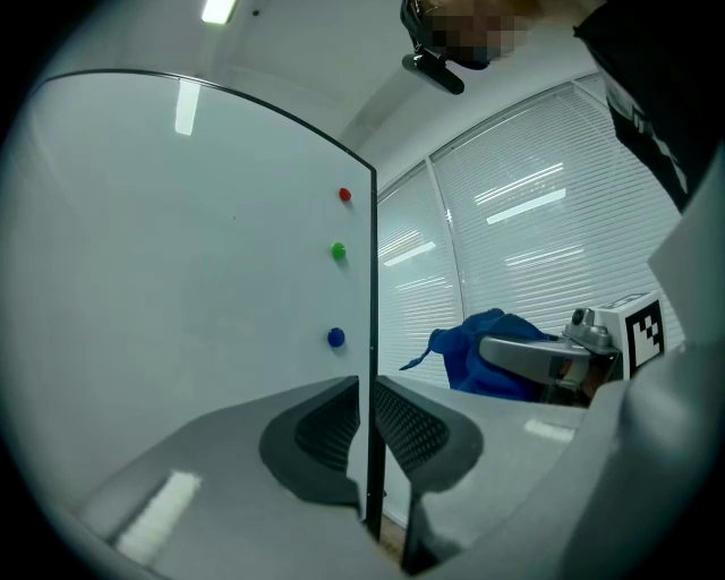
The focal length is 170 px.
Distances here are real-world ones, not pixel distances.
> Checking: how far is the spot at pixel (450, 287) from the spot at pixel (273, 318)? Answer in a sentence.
The Euclidean distance from the spot at pixel (450, 287) to the spot at pixel (273, 318) measures 0.746 m.
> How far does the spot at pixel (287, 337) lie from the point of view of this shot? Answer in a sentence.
The estimated depth of the spot at pixel (287, 337) from the camera is 0.238 m.
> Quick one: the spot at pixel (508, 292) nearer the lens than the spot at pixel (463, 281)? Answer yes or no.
yes
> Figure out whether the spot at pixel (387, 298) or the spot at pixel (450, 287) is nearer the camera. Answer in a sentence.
Of the spot at pixel (450, 287) and the spot at pixel (387, 298), the shallower in depth is the spot at pixel (450, 287).
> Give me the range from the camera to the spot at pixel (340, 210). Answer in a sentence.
Seen from the camera, the spot at pixel (340, 210) lies at a depth of 0.340 m.
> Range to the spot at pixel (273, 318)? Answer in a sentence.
The depth of the spot at pixel (273, 318) is 0.230 m.
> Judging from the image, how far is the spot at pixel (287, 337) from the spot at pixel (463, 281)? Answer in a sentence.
Taking depth into account, the spot at pixel (287, 337) and the spot at pixel (463, 281) are 0.739 m apart.
